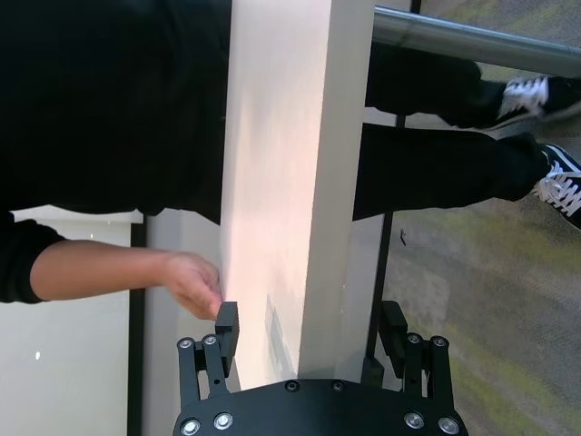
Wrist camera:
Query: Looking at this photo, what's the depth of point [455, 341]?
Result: 1.12 m
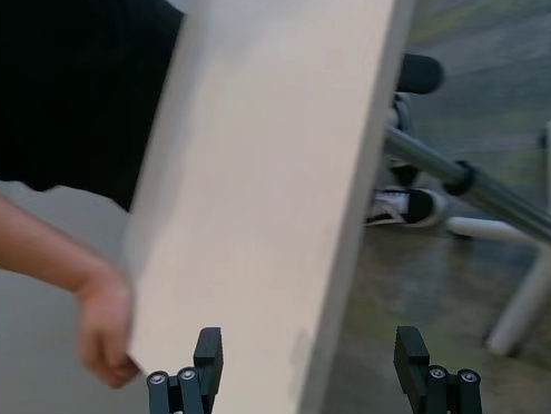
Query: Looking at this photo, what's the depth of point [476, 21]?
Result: 1.19 m
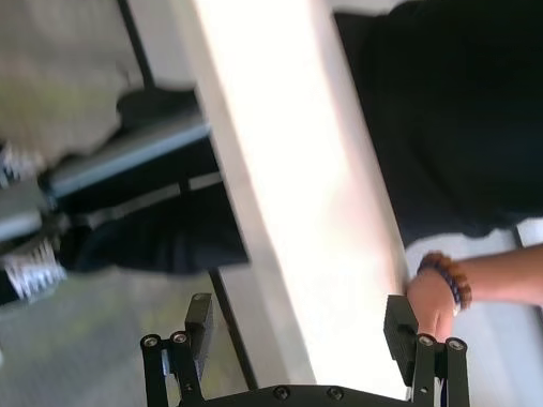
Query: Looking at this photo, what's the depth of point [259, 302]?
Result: 1.49 m
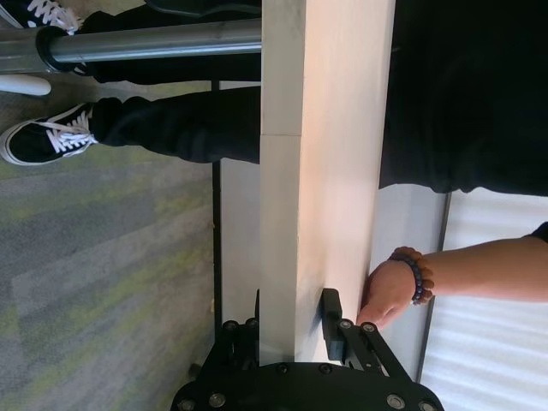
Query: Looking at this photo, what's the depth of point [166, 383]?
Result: 1.39 m
